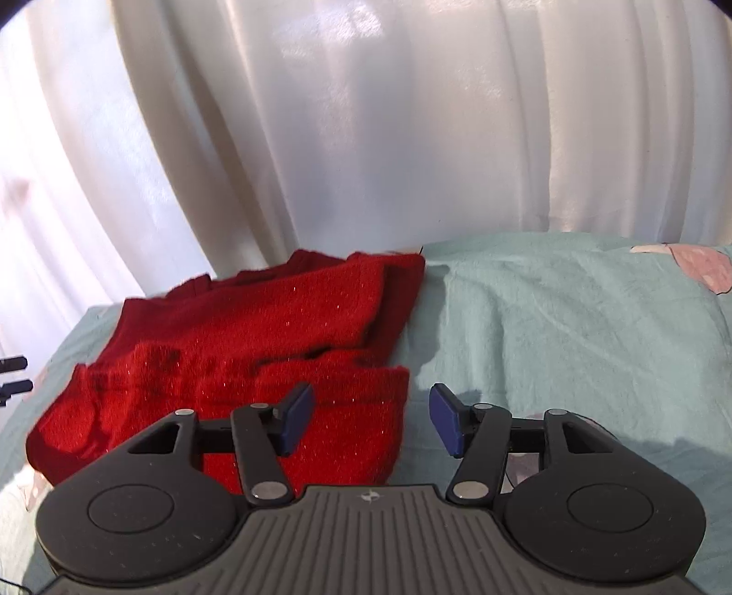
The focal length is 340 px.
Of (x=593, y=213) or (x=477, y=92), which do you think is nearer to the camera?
(x=477, y=92)

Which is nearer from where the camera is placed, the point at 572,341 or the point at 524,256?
the point at 572,341

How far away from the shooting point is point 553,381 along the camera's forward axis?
217mm

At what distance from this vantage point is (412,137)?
353mm

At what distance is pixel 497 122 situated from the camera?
1.050 ft

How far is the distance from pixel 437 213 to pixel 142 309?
1.453ft

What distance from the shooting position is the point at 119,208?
0.461m

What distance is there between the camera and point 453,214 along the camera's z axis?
412 millimetres

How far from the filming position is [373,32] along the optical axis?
0.888 ft

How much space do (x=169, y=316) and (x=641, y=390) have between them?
50.5 centimetres

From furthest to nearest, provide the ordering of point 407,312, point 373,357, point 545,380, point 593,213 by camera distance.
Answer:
point 593,213
point 407,312
point 373,357
point 545,380

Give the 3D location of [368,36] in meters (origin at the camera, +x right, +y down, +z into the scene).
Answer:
(-0.006, -0.293, 0.275)

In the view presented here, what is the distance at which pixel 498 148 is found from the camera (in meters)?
0.341

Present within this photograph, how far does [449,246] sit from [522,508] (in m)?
0.393

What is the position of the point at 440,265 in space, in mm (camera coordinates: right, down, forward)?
(73, -50, 365)

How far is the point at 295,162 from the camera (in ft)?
1.288

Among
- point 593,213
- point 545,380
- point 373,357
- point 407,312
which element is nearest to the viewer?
point 545,380

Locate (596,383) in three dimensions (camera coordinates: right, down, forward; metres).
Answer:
(0.160, 0.053, 0.202)

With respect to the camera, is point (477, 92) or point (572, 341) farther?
point (477, 92)

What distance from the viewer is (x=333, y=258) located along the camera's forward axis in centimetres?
40.1

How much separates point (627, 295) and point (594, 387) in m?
0.119

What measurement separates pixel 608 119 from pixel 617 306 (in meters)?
0.221

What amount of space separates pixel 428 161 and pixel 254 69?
242mm
